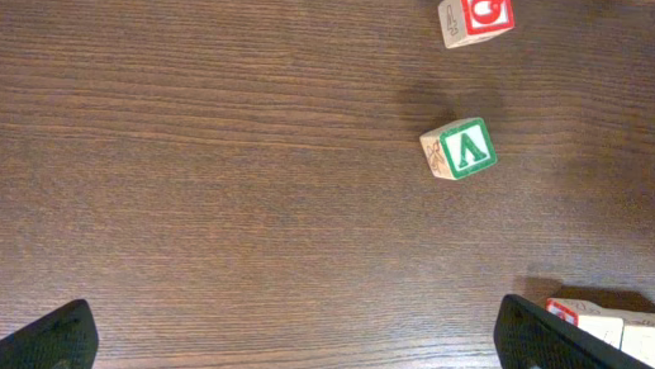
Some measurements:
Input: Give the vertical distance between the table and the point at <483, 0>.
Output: 0.032 m
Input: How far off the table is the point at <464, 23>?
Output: 0.029 m
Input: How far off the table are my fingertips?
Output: 0.175 m
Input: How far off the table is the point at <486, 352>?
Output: 0.000 m
